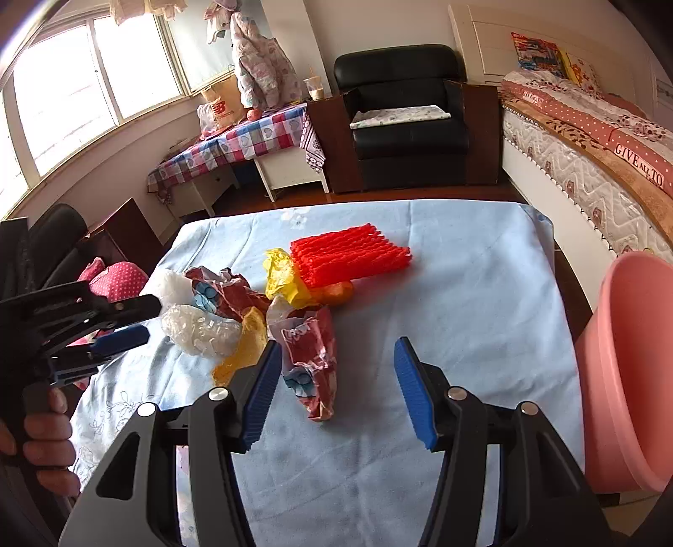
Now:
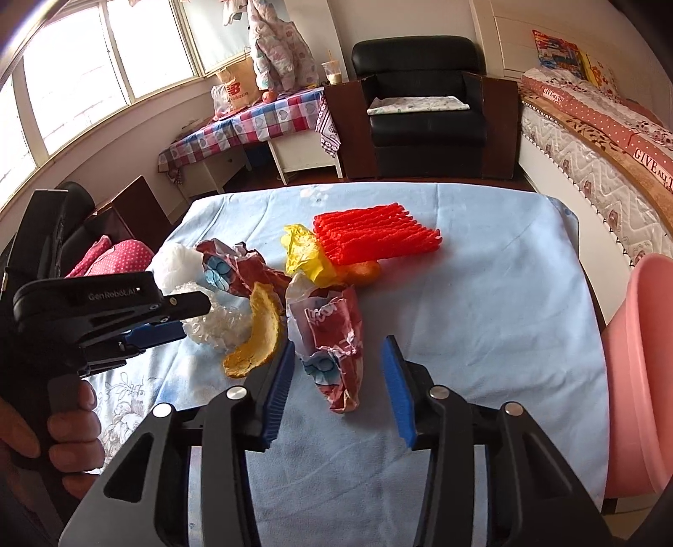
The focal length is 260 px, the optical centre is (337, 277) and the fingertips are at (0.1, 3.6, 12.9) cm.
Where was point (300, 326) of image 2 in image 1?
[279, 344]
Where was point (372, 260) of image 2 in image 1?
[345, 280]
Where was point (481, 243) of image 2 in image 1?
[452, 257]
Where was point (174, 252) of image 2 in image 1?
[166, 278]
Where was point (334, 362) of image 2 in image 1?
[310, 376]
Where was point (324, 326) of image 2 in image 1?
[299, 344]
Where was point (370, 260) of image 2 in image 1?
[343, 281]
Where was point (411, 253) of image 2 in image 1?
[382, 272]
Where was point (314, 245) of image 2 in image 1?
[291, 270]
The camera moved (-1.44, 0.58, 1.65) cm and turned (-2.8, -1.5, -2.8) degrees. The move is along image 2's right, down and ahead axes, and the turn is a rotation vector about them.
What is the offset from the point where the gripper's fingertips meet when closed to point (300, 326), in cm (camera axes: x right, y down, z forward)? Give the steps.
Same point in image 1: (279, 344)
Lens distortion: too large to triangulate
Depth by eye ≈ 15.5 cm
Right of the camera = (x - centre x) * depth / focal length = (300 - 337) * 15.5 / 260 = -2.2 cm
Down from the camera = (y - centre y) * depth / focal length = (326 - 277) * 15.5 / 260 = 2.9 cm
From the fingertips = (right, down, depth) - fingertips = (-2.2, 2.9, 15.5) - (0.1, 3.6, 12.9) = (-2.3, -0.7, 2.6) cm
If I closed now, would that point be between the fingertips? no
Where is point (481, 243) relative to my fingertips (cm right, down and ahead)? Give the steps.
Same point in image 1: (452, 257)
Lens distortion: too large to triangulate
Depth by eye ≈ 20.4 cm
Right of the camera ≈ 12.7 cm
Down from the camera ≈ -3.0 cm
From the fingertips = (right, down, depth) - fingertips = (12.7, -3.0, 20.4) - (0.1, 3.6, 12.9) = (12.6, -6.6, 7.5) cm
If I closed now, would that point be between the fingertips? no
